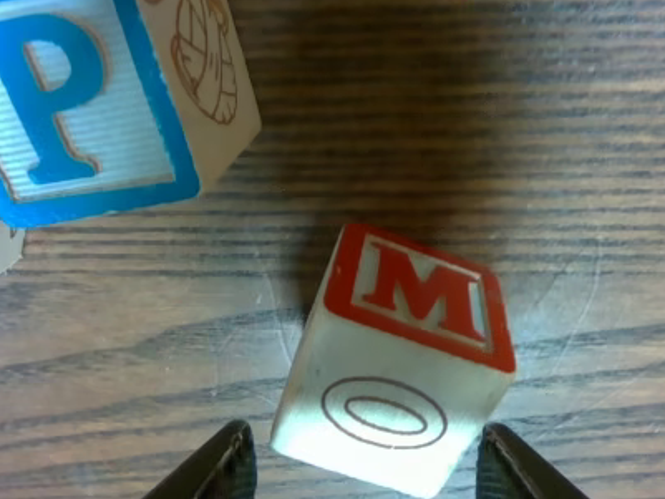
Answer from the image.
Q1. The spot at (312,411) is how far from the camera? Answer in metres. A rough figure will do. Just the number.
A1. 0.09

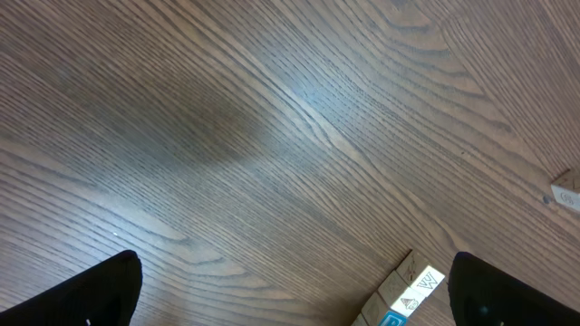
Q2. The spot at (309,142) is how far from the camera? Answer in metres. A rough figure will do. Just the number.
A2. 0.27

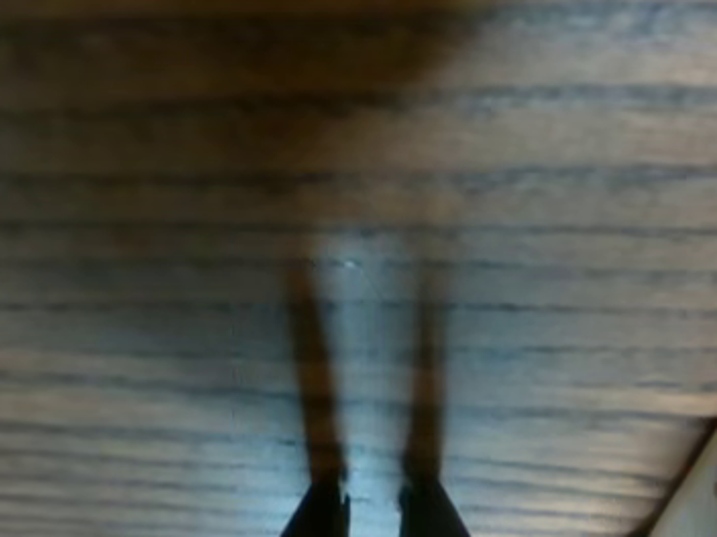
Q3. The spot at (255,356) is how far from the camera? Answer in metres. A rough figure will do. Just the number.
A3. 0.08

